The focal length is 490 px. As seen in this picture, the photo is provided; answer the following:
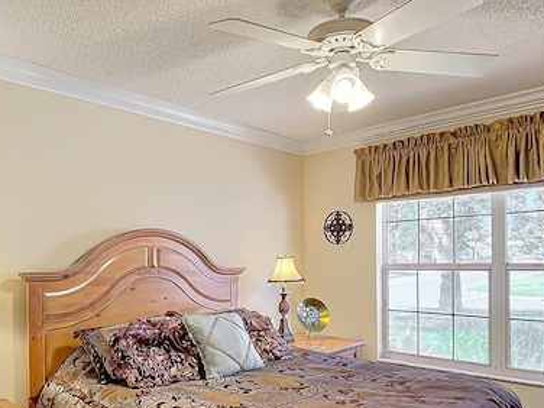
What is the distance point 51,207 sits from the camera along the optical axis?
2915mm

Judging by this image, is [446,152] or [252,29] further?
[446,152]

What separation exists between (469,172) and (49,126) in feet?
9.76

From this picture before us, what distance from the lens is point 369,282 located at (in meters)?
4.33

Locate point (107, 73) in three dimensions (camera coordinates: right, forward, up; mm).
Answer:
(-1016, 3023, 795)

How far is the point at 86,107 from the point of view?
3.18m

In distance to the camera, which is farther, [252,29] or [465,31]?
[465,31]

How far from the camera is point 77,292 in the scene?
288cm

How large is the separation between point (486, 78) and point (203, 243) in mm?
2279

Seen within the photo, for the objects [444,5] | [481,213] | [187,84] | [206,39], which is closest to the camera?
[444,5]

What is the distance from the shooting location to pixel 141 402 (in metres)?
2.09

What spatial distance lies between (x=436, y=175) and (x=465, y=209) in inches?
14.5

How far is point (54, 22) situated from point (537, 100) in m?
3.14

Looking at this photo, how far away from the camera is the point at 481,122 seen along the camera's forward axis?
152 inches

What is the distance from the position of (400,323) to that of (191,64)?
2814 millimetres

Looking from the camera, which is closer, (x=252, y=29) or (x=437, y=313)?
(x=252, y=29)

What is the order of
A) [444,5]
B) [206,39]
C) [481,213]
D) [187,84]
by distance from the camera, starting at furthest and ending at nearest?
[481,213]
[187,84]
[206,39]
[444,5]

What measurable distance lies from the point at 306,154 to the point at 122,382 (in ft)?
10.2

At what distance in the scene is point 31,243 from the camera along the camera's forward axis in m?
2.79

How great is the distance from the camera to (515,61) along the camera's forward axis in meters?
3.07

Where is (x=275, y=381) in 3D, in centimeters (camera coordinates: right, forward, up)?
(2, 248, -93)

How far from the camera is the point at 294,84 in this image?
3.33 metres

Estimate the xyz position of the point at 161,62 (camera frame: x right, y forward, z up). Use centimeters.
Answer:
(-65, 291, 81)
